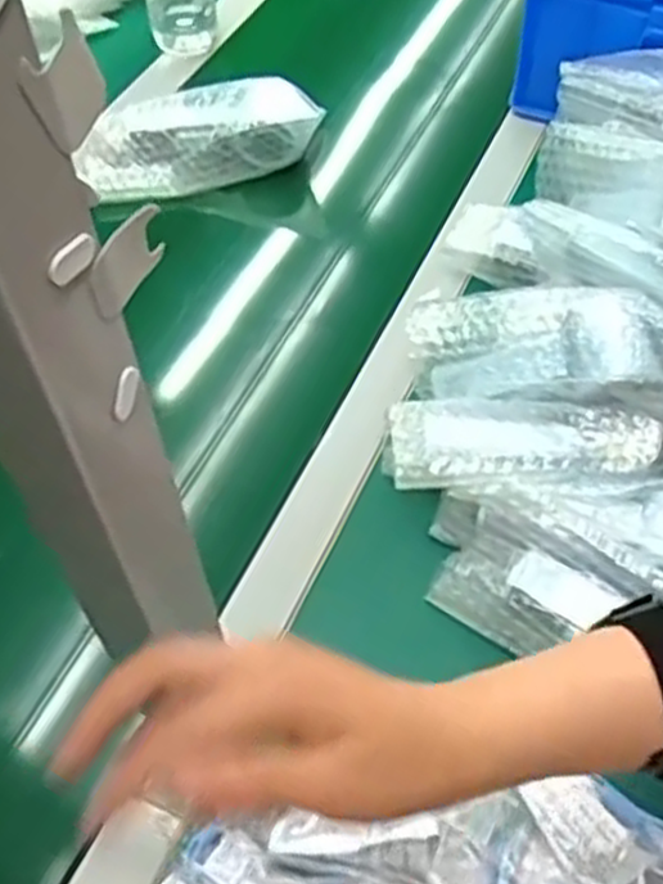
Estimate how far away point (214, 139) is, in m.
0.803
